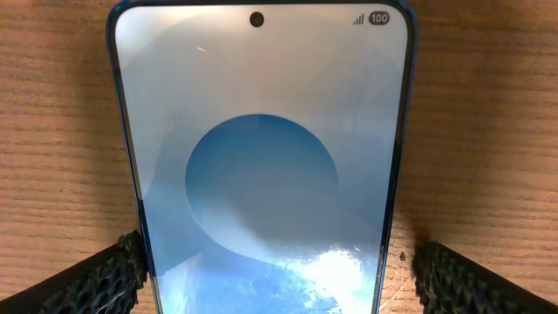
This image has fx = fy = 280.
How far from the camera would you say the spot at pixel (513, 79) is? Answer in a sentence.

The spot at pixel (513, 79) lies at roughly 3.0 in from the camera.

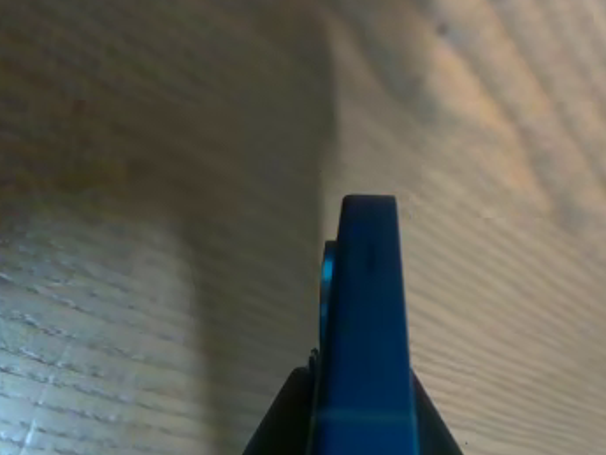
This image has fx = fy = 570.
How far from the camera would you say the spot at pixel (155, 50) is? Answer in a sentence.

The spot at pixel (155, 50) lies at roughly 4.0 in from the camera.

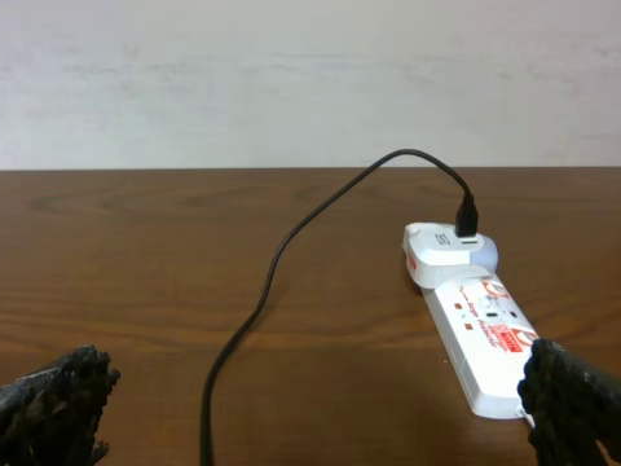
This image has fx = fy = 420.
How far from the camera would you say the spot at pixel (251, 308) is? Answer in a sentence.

The spot at pixel (251, 308) lies at roughly 14.0 in from the camera.

